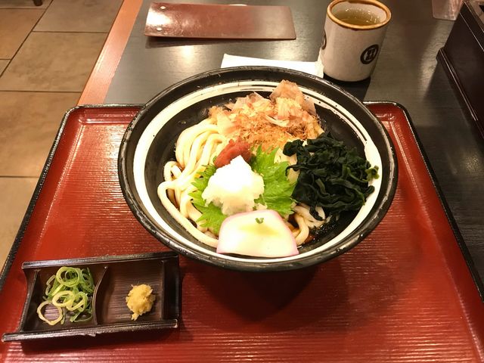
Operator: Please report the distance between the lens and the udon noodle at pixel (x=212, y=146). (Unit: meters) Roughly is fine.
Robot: about 0.46 m
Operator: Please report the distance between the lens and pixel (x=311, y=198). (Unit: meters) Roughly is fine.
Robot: about 0.42 m
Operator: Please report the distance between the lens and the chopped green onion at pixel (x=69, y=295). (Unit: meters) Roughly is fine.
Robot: about 0.40 m
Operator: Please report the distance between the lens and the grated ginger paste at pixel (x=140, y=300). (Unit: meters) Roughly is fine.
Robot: about 0.39 m
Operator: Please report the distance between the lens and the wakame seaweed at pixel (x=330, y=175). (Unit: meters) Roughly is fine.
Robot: about 0.42 m
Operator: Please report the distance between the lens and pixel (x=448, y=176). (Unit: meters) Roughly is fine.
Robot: about 0.50 m
